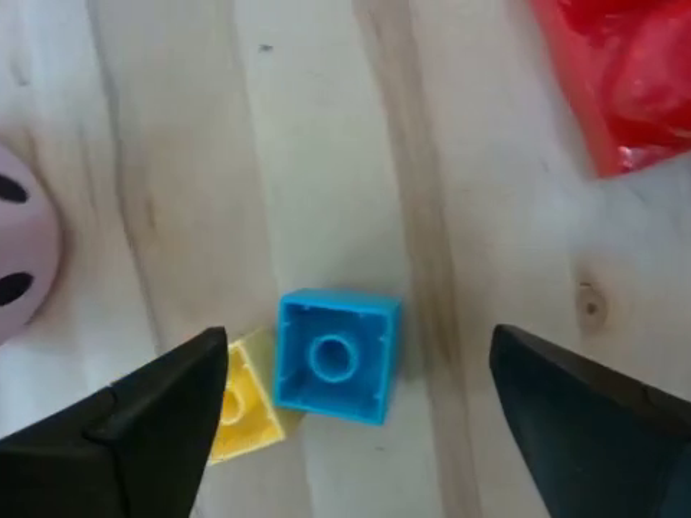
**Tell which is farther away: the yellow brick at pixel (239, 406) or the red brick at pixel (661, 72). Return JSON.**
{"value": "yellow brick"}

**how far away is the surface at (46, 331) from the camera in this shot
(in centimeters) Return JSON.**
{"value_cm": 18.0}

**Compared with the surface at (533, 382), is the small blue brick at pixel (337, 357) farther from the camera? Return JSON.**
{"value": true}

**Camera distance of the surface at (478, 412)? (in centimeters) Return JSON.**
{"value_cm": 14.1}

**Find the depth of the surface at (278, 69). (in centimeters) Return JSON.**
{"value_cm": 14.6}

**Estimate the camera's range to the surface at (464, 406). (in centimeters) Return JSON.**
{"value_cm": 14.2}

